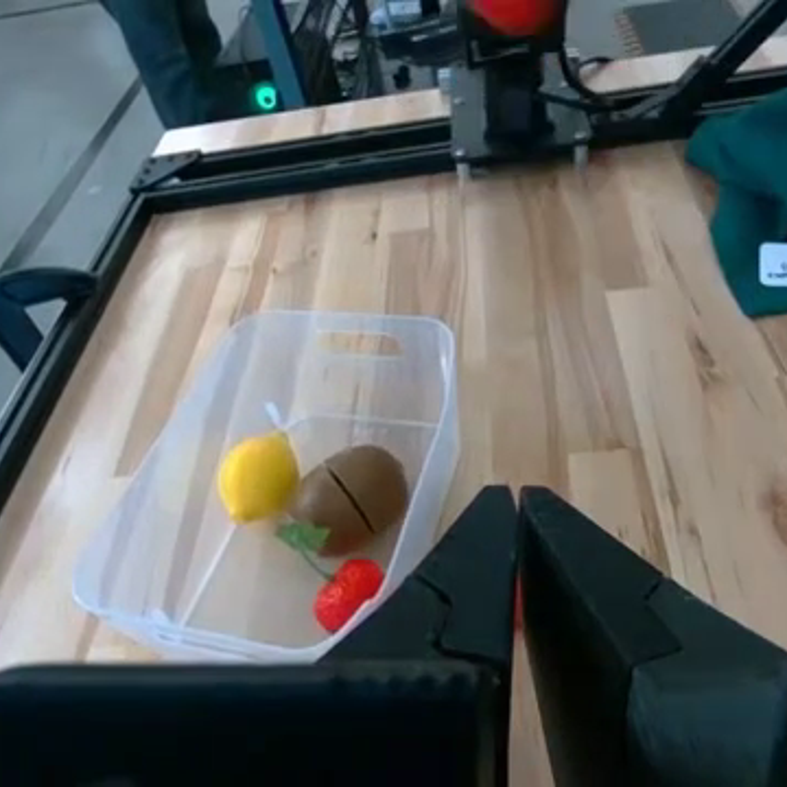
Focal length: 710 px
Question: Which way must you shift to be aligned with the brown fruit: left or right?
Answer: left

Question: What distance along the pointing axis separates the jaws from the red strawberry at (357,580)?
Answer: 227 mm

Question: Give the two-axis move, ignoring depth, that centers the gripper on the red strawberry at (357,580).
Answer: 67 mm to the left and 165 mm down

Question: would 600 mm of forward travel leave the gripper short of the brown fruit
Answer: nope

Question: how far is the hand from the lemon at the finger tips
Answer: 334 mm

